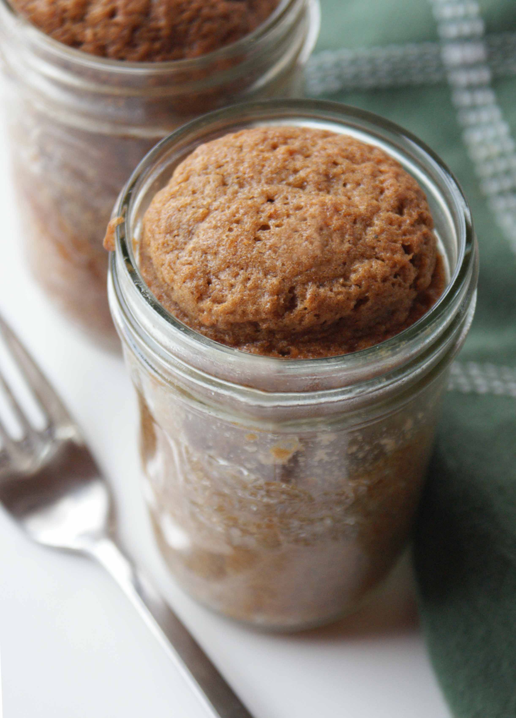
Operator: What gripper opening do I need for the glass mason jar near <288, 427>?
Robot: 2.4 inches
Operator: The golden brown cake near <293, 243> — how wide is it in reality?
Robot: 2.3 inches
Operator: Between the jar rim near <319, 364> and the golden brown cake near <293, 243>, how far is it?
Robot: 1.0 inches
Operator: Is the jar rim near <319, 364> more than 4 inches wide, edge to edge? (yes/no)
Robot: no
